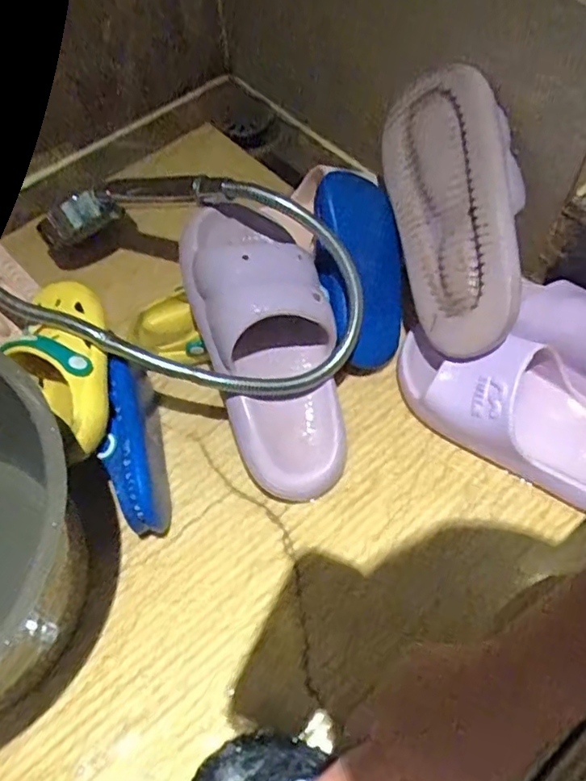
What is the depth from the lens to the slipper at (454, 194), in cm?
55.3
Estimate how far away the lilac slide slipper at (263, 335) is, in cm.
51.6
